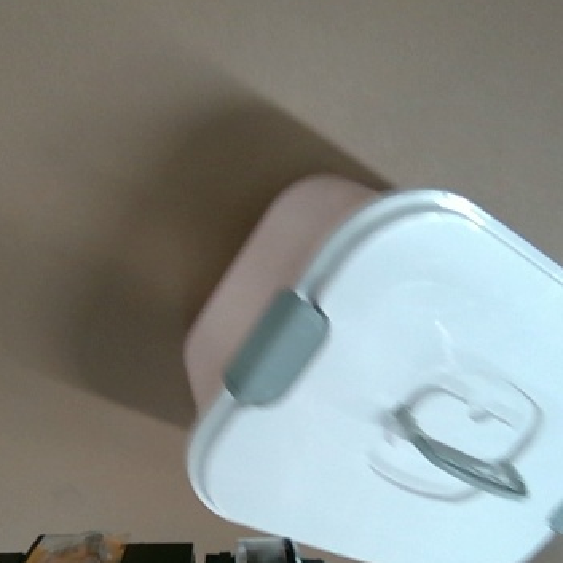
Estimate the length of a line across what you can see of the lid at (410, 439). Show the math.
True span ≈ 23.6 cm
Opposite edges: (324, 550), (550, 260)
Span in pixels = √((550 - 324)² + (550 - 260)²) = 368 px
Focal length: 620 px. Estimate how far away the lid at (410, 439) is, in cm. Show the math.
Depth = focal length × true span / span in pixels = 620 × 23.6 / 368 = 39.8 cm
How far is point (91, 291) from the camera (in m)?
0.458
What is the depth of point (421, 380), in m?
0.370
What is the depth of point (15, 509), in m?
0.550
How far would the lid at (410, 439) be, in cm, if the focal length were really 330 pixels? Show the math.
Depth = focal length × true span / span in pixels = 330 × 23.6 / 368 = 21.2 cm
